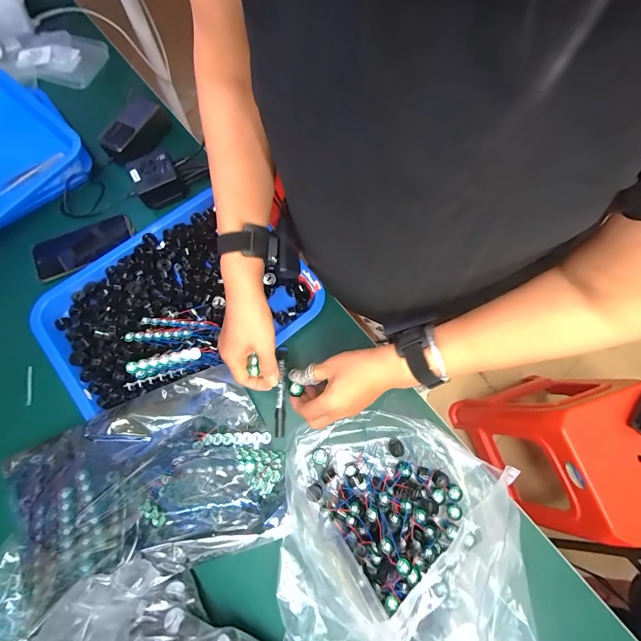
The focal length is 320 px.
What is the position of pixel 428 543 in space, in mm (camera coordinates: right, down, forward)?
(139, 289, 418)

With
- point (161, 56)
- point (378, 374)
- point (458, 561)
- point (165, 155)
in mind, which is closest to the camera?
point (378, 374)

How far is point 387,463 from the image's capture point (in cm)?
46.5

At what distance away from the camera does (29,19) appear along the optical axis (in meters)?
0.670

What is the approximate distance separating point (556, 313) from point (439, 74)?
0.204 metres

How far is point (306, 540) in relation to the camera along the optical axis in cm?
42.0

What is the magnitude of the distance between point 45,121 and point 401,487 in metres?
0.891

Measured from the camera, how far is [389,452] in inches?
18.36

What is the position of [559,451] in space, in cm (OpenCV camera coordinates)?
(55.8, 30.7, 75.2)

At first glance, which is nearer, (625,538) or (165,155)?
(165,155)

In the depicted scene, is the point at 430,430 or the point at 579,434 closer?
the point at 430,430

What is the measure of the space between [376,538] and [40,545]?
1.330 ft

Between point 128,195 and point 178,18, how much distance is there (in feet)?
2.360

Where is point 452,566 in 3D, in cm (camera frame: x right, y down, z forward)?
(17.3, 32.3, 42.3)

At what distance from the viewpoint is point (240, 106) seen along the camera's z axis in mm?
311

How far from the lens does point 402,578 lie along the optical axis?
1.296 ft

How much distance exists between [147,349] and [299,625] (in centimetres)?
40.6

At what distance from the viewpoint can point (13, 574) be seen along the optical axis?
408 millimetres

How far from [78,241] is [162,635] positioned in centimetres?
57.4

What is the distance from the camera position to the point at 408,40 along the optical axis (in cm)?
17.4

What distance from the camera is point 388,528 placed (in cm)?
40.5

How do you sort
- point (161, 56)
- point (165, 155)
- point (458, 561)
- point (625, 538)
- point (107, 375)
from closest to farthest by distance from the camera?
point (458, 561)
point (107, 375)
point (165, 155)
point (625, 538)
point (161, 56)
